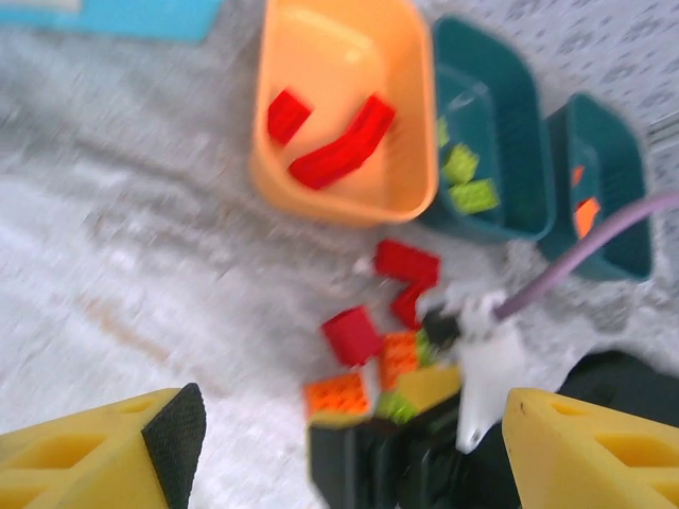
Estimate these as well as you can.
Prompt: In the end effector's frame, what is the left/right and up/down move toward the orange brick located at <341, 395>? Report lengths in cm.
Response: Left by 0.6 centimeters / down by 17.0 centimeters.

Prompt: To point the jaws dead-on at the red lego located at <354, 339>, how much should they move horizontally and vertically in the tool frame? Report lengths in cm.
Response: Right by 0.4 centimeters / down by 13.3 centimeters.

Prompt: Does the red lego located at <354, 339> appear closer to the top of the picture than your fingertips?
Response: Yes.

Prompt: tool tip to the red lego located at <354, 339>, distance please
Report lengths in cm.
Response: ~24.3 centimeters.

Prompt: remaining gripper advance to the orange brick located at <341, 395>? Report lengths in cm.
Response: ~18.1 centimeters.

